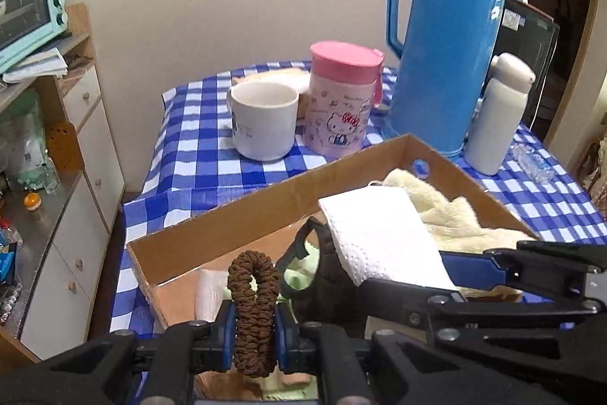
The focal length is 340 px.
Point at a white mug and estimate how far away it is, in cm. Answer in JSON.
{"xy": [263, 120], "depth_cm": 37.0}
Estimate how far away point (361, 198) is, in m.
0.178
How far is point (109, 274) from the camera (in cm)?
112.8
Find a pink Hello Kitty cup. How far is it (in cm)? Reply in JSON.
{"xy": [340, 99], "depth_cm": 37.3}
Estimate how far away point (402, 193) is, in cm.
18.4
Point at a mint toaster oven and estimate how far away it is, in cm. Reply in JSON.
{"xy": [18, 9], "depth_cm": 58.0}
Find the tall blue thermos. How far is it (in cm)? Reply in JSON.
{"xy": [446, 45], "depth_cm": 31.9}
